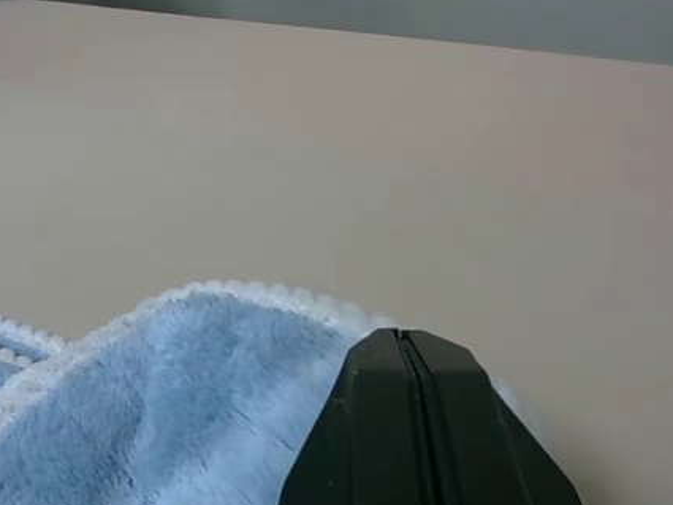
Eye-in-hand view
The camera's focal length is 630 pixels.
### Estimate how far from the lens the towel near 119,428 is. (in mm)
About 107 mm.

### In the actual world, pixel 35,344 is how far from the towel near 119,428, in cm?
About 6.3 cm.

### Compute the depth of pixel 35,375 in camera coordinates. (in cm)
About 11.4 cm.

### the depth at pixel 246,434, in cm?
About 10.2 cm.

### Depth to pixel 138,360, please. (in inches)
About 4.3 in.

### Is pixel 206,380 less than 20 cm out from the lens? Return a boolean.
True

